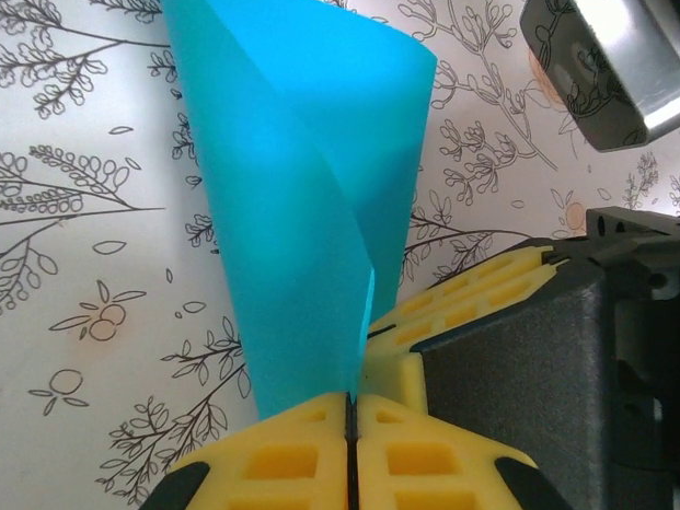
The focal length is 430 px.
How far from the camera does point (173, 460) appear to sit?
0.102 metres

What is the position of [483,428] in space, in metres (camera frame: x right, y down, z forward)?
(0.029, 0.034, 0.084)

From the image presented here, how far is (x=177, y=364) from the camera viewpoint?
4.07 inches

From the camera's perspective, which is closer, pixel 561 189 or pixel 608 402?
pixel 608 402

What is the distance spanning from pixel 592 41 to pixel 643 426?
2.99 inches

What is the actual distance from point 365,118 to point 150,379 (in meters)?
0.091

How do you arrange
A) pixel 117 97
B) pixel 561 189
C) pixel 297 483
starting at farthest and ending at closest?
1. pixel 561 189
2. pixel 117 97
3. pixel 297 483

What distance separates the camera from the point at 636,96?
0.081 m

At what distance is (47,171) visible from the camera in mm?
93

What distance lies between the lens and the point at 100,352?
9.6cm

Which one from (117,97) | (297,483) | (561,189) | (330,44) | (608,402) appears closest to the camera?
(297,483)

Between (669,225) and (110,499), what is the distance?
139 millimetres

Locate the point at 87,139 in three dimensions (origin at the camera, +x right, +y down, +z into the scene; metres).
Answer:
(-0.057, -0.026, 0.096)

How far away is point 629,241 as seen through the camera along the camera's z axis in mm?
83

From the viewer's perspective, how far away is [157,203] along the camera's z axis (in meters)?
0.103

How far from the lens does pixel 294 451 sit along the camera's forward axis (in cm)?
7.0

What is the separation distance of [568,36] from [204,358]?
0.111 metres

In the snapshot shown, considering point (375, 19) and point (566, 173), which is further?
point (566, 173)

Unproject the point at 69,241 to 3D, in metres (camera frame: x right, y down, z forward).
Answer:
(-0.060, -0.003, 0.094)

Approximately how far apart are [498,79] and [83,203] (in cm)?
14.4

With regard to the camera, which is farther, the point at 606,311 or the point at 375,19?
the point at 375,19

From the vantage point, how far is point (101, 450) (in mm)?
95

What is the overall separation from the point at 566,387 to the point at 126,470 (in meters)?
0.097
